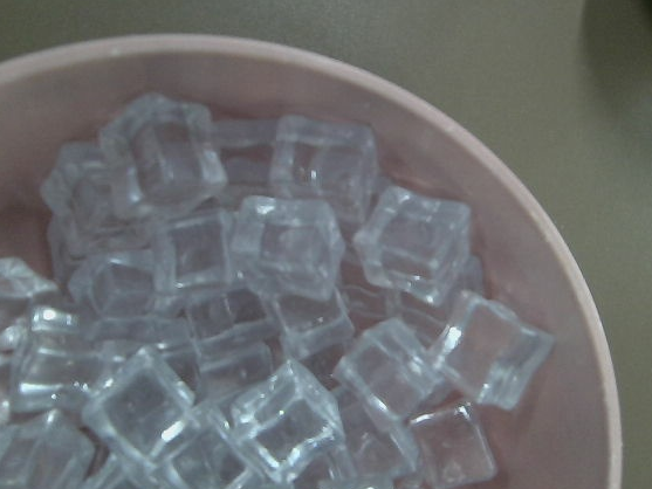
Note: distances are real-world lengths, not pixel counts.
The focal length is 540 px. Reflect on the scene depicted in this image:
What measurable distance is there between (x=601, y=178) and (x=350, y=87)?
166 millimetres

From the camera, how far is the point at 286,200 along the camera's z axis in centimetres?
15.3

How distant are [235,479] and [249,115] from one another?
0.104m

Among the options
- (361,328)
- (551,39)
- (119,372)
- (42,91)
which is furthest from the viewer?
(551,39)

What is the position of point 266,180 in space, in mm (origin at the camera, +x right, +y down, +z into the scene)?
(-17, -18, 151)

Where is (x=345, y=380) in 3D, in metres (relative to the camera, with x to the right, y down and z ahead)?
(0.006, 0.043, 0.172)

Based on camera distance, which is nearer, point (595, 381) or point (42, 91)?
point (42, 91)

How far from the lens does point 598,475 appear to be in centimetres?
15.9

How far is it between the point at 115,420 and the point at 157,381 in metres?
0.015

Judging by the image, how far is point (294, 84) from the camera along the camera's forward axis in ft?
0.446

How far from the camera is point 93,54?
11.0 centimetres

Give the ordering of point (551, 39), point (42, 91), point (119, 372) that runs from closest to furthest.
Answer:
point (42, 91) → point (119, 372) → point (551, 39)

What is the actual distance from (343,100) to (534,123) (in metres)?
0.133

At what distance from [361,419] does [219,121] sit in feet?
0.334

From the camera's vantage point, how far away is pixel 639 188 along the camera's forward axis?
0.258 m

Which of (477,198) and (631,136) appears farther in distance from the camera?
(631,136)

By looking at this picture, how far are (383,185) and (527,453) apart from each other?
98mm

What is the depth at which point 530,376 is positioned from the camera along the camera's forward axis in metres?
0.165

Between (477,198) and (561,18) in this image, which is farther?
(561,18)

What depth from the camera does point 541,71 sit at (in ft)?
0.786

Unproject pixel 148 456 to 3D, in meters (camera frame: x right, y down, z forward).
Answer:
(-0.050, 0.060, 0.152)

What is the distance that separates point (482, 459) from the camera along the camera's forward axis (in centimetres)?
17.9

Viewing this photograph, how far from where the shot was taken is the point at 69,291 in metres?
0.156
